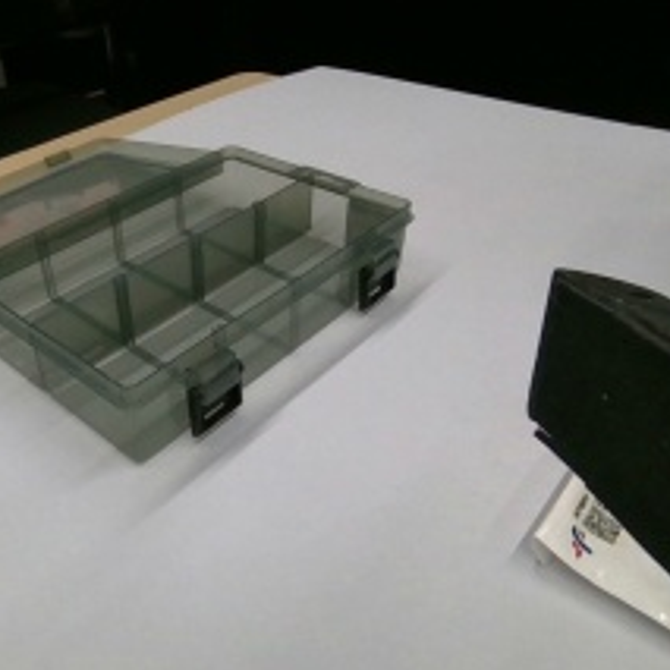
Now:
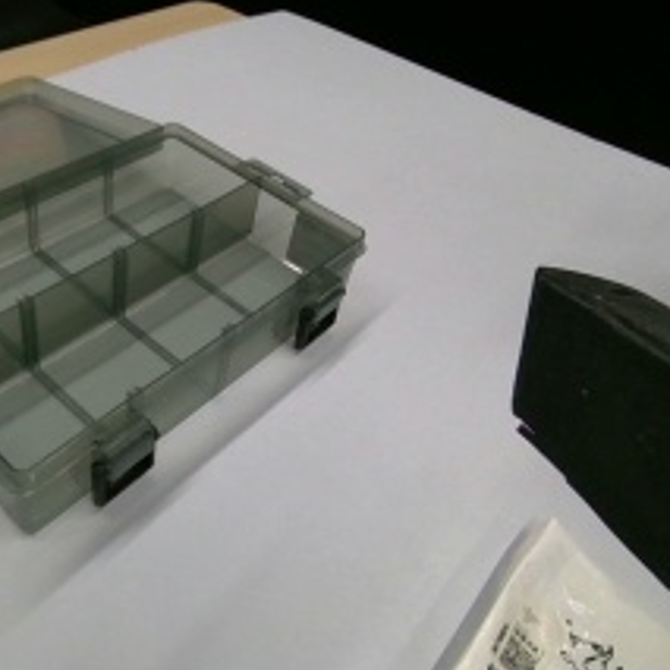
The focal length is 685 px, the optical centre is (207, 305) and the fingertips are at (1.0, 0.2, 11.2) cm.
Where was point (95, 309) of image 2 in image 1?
[180, 299]
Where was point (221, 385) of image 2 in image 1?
[296, 343]
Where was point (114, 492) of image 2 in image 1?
[209, 424]
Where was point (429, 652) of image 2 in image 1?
[517, 526]
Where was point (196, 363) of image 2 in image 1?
[268, 311]
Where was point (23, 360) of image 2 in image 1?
[121, 339]
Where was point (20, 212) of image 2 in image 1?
[107, 229]
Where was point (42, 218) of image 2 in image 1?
[126, 236]
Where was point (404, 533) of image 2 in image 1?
[479, 441]
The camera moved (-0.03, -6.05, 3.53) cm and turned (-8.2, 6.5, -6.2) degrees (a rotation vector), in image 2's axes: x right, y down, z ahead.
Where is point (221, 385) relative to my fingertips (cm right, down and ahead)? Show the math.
Match in image 1: (296, 343)
Lens distortion: small
Without the rotation = (296, 343) rotated by (8.2, -6.5, 6.2) degrees = (219, 250)
Disparity in y = 250 − 385 = -135 px
Pixels from centre = 250 − 305 = -55 px
Depth = (focal length × move down − pixels from centre × move ahead) / disparity = (685 × (-6.05) − (-55) × 3.53) / (-135) = (-4144.25 − (-194.15)) / (-135) = -3950.1 / (-135) = 29.3 cm
Right of the camera = (x − centre x) × depth / focal length = (221 − 207) × 29.3 / 685 = 0.6 cm
Down from the camera = (y − centre y) × depth / focal length = (385 − 305) × 29.3 / 685 = 3.4 cm
From the fingertips = (right, down, depth) − fingertips = (0.6, 3.4, 29.3) − (1.0, 0.2, 11.2) = (-0.4, 3.2, 18.1) cm
Between the fingers? no
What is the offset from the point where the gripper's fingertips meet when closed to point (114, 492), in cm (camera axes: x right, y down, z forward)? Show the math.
Match in image 1: (209, 424)
Lens distortion: small
Without the rotation = (209, 424) rotated by (8.2, -6.5, 6.2) degrees = (124, 321)
Disparity in y = 321 − 492 = -171 px
Pixels from centre = 321 − 305 = 16 px
Depth = (focal length × move down − pixels from centre × move ahead) / disparity = (685 × (-6.05) − 16 × 3.53) / (-171) = (-4144.25 − 56.48) / (-171) = -4200.73 / (-171) = 24.6 cm
Right of the camera = (x − centre x) × depth / focal length = (114 − 207) × 24.6 / 685 = -3.3 cm
Down from the camera = (y − centre y) × depth / focal length = (492 − 305) × 24.6 / 685 = 6.7 cm
From the fingertips = (right, down, depth) − fingertips = (-3.3, 6.7, 24.6) − (1.0, 0.2, 11.2) = (-4.3, 6.5, 13.4) cm
Between the fingers? no
